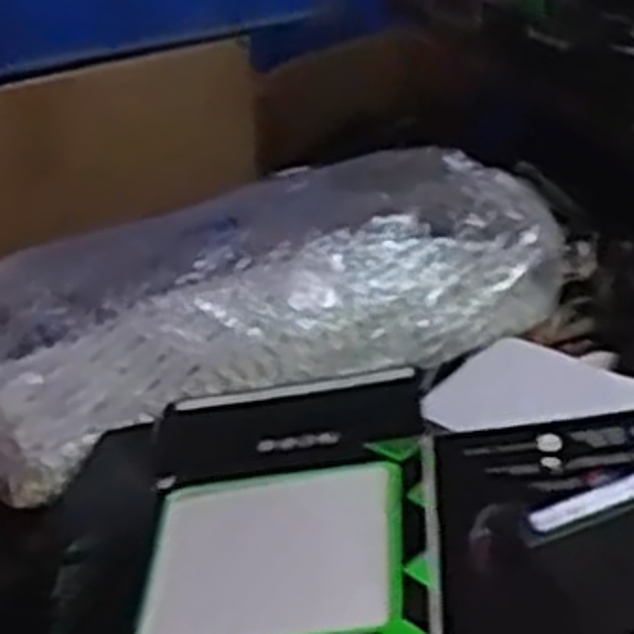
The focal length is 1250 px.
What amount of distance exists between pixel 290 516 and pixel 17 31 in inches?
21.04

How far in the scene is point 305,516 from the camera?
639 millimetres

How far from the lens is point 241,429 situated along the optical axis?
2.366ft

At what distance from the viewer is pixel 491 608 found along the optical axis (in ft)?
1.804

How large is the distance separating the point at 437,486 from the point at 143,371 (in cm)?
24.4

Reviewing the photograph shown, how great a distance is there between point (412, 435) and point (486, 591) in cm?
13.0

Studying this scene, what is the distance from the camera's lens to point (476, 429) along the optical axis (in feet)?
2.213

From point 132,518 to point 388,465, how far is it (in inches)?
5.67

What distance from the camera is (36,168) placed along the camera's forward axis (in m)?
1.130

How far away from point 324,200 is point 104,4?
0.335 m

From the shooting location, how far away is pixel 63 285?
81.4 cm

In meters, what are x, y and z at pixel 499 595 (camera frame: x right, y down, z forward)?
(0.079, 0.121, 0.553)

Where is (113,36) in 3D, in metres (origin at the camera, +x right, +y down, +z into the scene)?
(-0.174, -0.239, 1.055)

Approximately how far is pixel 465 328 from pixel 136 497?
0.247 meters

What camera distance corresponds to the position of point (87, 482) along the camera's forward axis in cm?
73.7

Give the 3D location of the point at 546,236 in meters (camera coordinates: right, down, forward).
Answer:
(0.148, -0.053, 0.823)

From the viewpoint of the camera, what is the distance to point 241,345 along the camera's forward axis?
770 mm

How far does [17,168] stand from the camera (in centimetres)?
111.7
